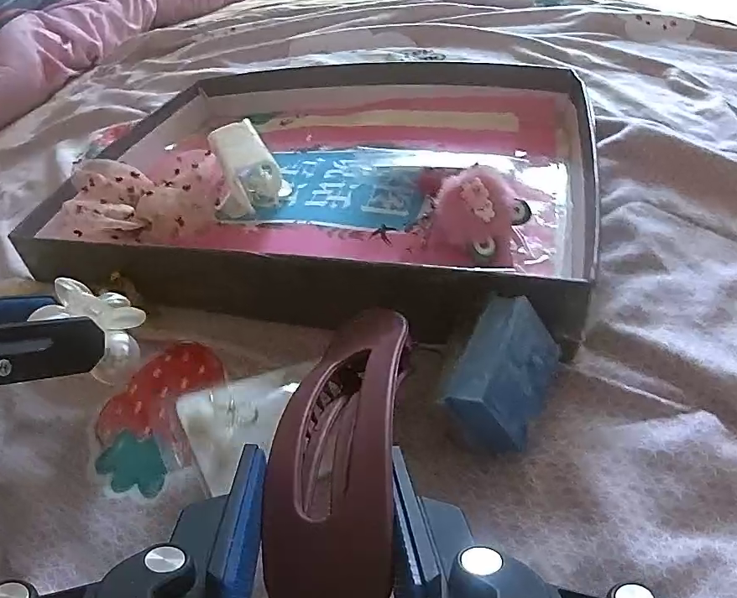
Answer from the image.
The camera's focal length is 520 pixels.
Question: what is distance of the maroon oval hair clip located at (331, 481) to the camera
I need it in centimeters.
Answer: 10.8 centimeters

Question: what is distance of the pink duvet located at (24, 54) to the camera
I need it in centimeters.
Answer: 66.1 centimeters

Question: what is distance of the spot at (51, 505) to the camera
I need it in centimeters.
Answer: 15.0 centimeters

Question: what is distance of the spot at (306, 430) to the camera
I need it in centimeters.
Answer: 11.7 centimeters

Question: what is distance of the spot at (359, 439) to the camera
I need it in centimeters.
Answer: 11.0 centimeters

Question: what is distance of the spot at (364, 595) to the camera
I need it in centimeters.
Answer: 8.8 centimeters

